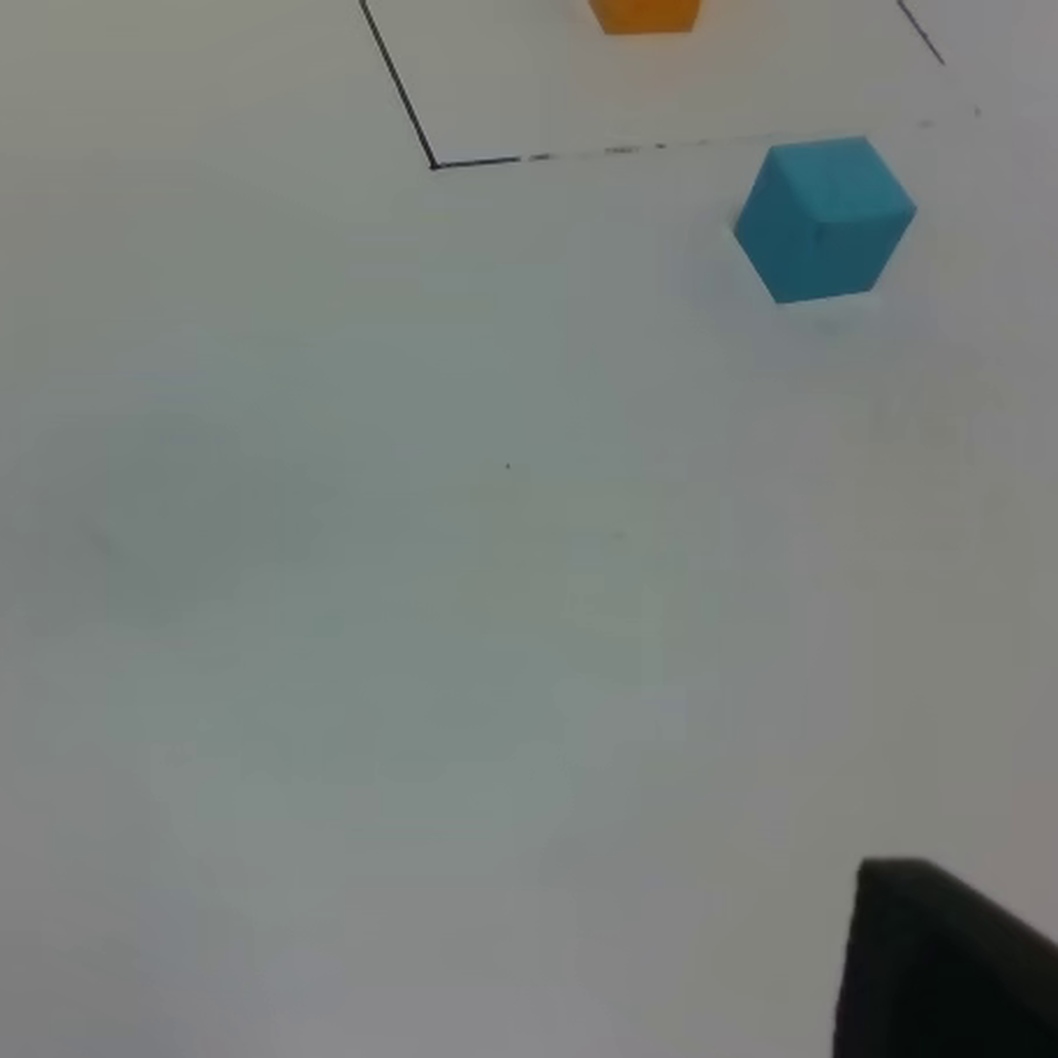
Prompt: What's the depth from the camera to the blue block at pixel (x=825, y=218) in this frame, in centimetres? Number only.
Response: 47.2

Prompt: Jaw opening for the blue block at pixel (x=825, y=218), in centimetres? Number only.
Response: 6.2

